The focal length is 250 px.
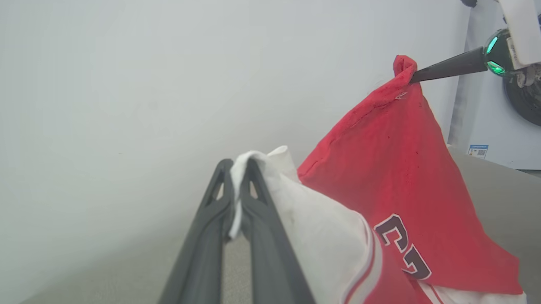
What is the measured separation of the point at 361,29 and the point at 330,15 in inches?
4.69

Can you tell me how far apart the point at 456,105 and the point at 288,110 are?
31.51 inches

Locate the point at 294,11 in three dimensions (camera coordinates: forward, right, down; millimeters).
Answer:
(643, 62, -363)

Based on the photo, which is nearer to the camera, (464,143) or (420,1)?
(420,1)

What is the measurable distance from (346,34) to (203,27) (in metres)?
0.412

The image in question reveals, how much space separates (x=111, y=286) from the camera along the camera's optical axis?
424mm

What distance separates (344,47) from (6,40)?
0.788 metres

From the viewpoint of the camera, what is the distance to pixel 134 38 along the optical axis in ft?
1.649

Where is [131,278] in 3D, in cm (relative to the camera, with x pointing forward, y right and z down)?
(43.4, -24.8, 22.7)

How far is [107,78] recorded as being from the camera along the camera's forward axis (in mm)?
502

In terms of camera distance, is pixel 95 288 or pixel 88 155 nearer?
pixel 95 288

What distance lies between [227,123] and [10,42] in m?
0.466

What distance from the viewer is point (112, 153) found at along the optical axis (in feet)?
1.822

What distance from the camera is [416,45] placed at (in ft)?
2.857

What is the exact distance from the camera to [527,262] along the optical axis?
0.383m

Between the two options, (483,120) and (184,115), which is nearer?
(184,115)

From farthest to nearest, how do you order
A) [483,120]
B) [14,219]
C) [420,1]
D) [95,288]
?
[483,120] → [420,1] → [14,219] → [95,288]

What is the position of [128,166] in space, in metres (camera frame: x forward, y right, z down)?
(0.581, -0.340, 0.034)

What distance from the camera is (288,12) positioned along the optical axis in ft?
2.091

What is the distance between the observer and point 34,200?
0.512m

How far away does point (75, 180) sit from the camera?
538 mm

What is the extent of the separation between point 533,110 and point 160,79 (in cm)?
125.9

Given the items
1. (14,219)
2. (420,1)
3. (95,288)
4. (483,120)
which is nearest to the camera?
(95,288)
